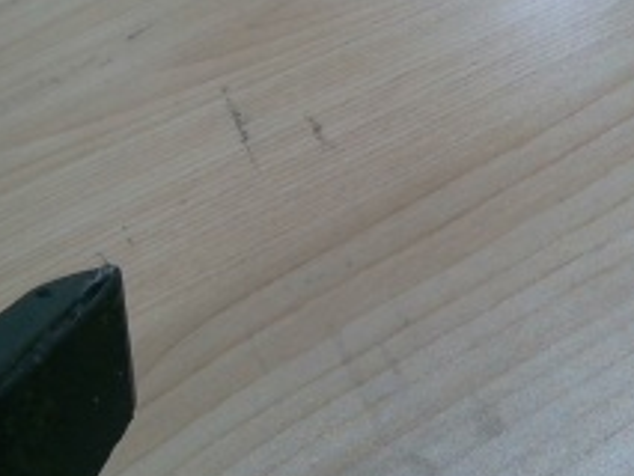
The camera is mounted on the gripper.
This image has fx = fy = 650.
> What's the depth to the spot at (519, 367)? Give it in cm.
13.6 centimeters
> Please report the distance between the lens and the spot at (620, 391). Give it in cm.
12.7 centimeters
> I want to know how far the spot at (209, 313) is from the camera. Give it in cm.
16.7 centimeters
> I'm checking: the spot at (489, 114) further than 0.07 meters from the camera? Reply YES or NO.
YES
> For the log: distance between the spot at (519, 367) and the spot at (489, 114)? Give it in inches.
2.9 inches
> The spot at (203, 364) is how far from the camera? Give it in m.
0.159 meters
